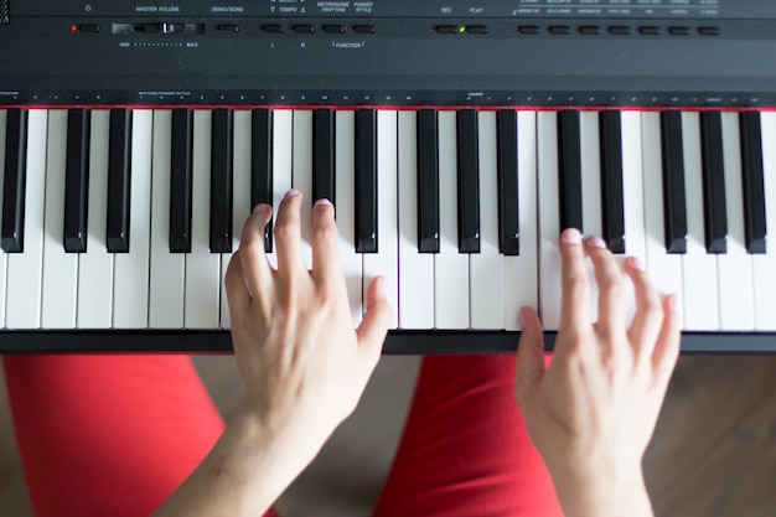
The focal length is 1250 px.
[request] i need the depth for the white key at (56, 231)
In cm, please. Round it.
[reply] Approx. 83 cm.
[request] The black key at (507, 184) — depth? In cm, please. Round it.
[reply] Approx. 83 cm.
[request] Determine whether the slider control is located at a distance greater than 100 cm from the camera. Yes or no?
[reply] No.
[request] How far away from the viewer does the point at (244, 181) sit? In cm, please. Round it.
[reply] Approx. 83 cm.
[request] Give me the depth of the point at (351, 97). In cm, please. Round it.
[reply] Approx. 83 cm.
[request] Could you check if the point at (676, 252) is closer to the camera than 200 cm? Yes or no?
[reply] Yes.
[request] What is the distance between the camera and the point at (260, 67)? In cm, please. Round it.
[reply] Approx. 83 cm.
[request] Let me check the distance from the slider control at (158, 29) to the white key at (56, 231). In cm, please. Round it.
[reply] Approx. 15 cm.
